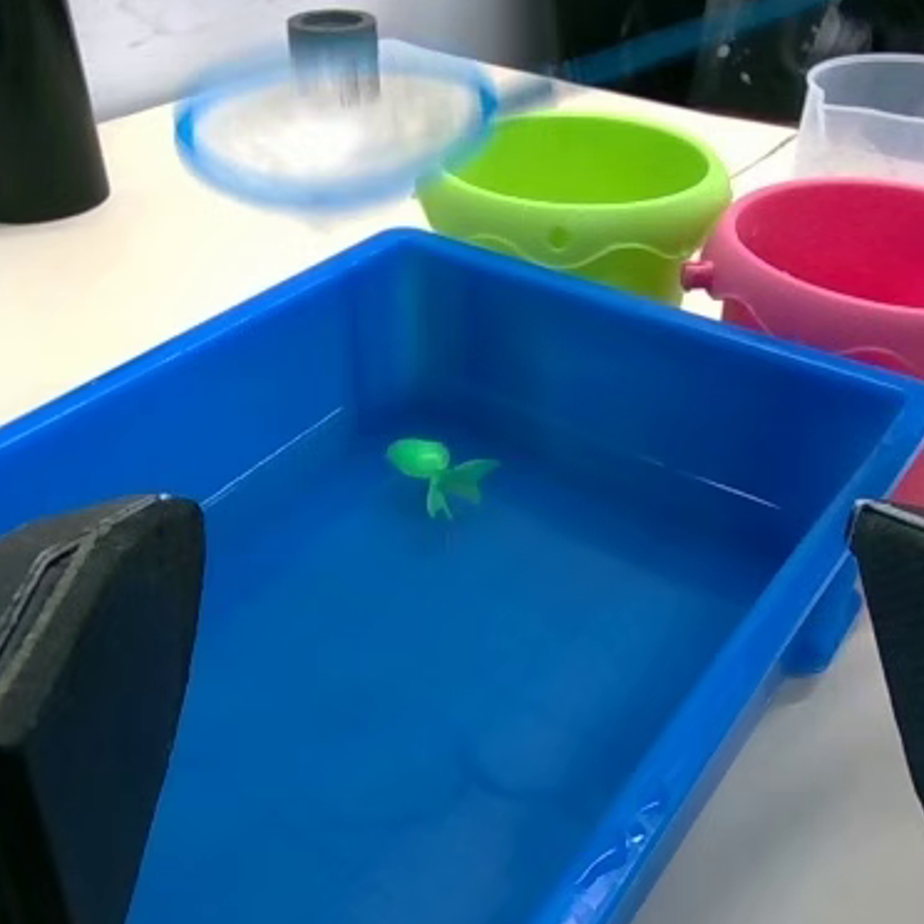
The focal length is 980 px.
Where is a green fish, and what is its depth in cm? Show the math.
Pixel: (418, 460)
Opposite edges: (391, 464), (480, 494)
Span in pixels = √((480 - 391)² + (494 - 464)²) = 94 px
Actual span ≈ 3.4 cm
Depth = focal length · actual span / span in pixels = 980 · 3.4 / 94 = 35.4 cm
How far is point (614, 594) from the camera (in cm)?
28.7
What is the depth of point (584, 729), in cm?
24.4
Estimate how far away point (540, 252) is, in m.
0.314
